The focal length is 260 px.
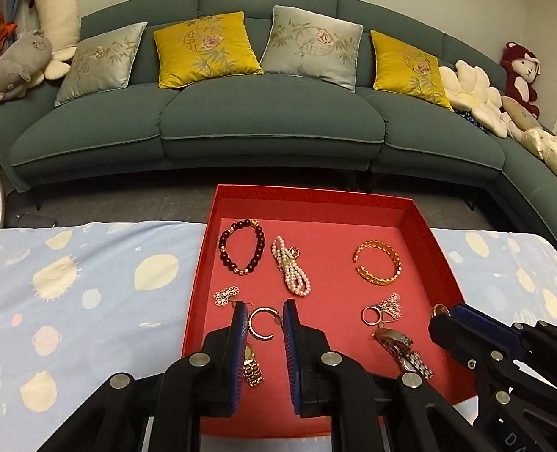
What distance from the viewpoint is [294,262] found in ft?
0.847

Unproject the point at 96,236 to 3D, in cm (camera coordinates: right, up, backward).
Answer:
(-22.2, -0.9, -26.5)

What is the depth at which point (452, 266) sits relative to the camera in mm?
286

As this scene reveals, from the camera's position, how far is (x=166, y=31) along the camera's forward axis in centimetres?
84.3

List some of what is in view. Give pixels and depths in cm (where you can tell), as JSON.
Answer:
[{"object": "green sofa", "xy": [266, 121], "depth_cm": 70.7}, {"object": "gold bangle", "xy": [378, 262]}, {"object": "silver watch", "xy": [403, 352], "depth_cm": 19.3}, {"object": "red tray", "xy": [418, 223], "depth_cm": 28.1}, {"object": "pearl strand", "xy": [292, 265]}, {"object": "gold hoop earring", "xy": [261, 323]}]

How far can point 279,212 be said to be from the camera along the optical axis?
1.005 feet

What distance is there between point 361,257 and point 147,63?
1197 mm

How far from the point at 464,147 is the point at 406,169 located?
28.6 centimetres

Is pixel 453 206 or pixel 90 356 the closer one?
pixel 90 356

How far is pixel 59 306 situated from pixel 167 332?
133mm

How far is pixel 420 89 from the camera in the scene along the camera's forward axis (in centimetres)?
94.9

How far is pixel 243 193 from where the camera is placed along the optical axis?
28.7 centimetres

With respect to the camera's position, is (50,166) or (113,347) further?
(50,166)

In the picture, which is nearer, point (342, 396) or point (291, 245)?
point (342, 396)

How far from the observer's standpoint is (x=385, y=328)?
21.3 cm

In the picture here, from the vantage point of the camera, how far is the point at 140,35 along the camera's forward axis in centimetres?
84.0

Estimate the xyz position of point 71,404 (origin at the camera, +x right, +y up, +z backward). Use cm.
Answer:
(-17.5, -14.8, -12.8)

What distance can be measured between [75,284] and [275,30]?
1.204 meters
